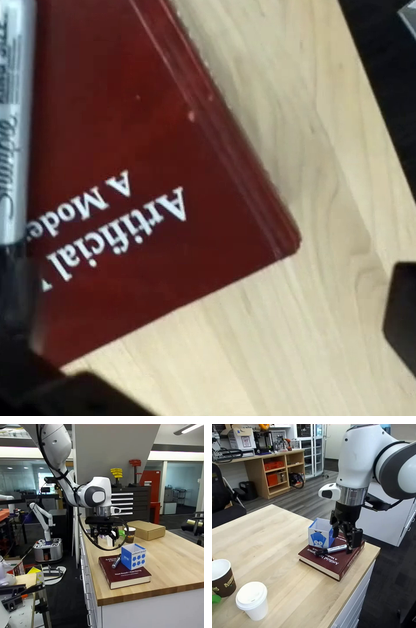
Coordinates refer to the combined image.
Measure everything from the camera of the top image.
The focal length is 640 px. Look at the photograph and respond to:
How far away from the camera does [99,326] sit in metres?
0.27

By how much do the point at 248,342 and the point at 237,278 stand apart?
2.79 inches

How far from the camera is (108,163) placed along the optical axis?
0.783ft

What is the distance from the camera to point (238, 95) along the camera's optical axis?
27.5 centimetres

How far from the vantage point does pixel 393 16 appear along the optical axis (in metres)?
1.19

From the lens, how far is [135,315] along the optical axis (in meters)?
0.27

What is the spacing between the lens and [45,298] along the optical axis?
258 millimetres

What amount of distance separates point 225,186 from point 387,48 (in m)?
1.04

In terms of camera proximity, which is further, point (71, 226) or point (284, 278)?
point (284, 278)

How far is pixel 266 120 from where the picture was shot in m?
0.28

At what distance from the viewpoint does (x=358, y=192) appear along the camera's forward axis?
0.986 ft

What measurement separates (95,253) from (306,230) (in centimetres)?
10.3

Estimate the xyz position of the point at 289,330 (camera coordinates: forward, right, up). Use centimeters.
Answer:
(32.4, 3.8, -6.0)

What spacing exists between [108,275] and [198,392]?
106 millimetres

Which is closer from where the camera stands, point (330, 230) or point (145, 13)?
point (145, 13)

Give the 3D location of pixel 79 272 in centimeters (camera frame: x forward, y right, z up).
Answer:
(25.5, -5.2, -2.6)

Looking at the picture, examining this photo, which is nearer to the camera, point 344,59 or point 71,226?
point 71,226

